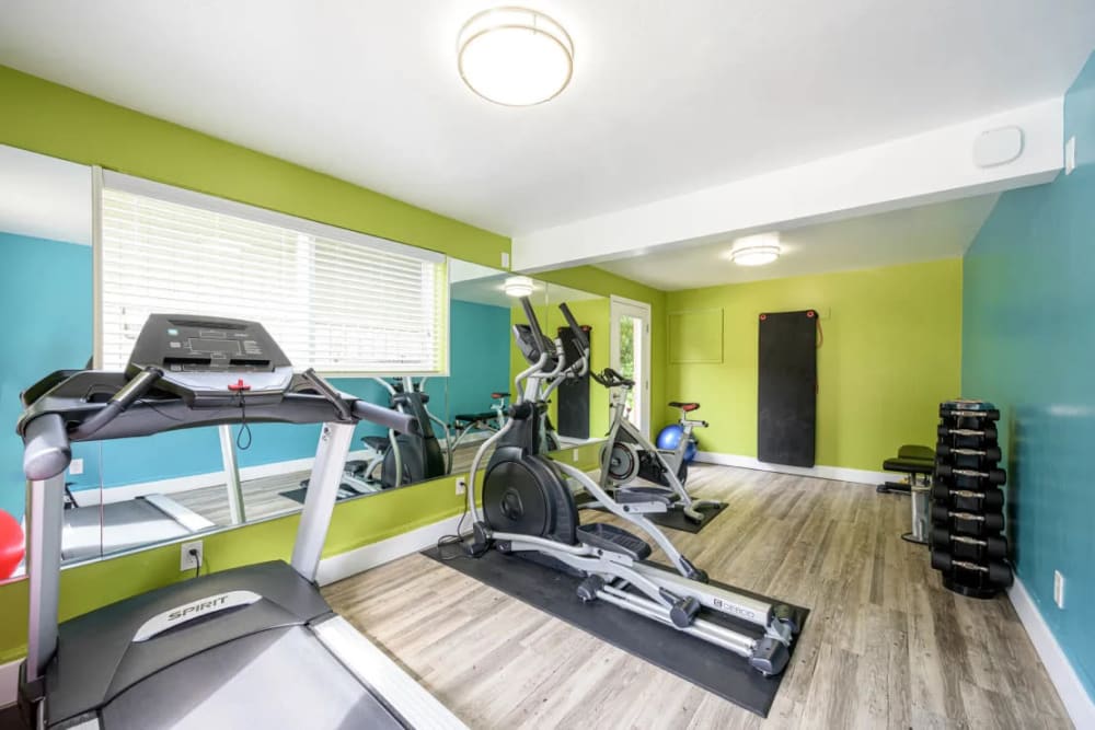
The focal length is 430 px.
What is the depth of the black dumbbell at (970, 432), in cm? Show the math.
Edges: (937, 432), (997, 434)
Real size ≈ 32.3 cm
Apparent size = √((997 − 937)² + (434 − 432)²) = 60 px
Distance from the camera = focal length × real size / apparent size = 430 × 32.3 / 60 = 231.5 cm
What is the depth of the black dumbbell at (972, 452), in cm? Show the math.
Edges: (936, 452), (1001, 454)
Real size ≈ 34.8 cm
Apparent size = √((1001 − 936)² + (454 − 452)²) = 65 px
Distance from the camera = focal length × real size / apparent size = 430 × 34.8 / 65 = 230.2 cm
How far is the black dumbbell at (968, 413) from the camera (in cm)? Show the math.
Edges: (939, 409), (999, 414)
Real size ≈ 33.0 cm
Apparent size = √((999 − 939)² + (414 − 409)²) = 60 px
Distance from the camera = focal length × real size / apparent size = 430 × 33.0 / 60 = 236.5 cm
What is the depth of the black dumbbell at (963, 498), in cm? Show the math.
Edges: (930, 496), (1004, 502)
Real size ≈ 39.0 cm
Apparent size = √((1004 − 930)² + (502 − 496)²) = 74 px
Distance from the camera = focal length × real size / apparent size = 430 × 39.0 / 74 = 226.6 cm
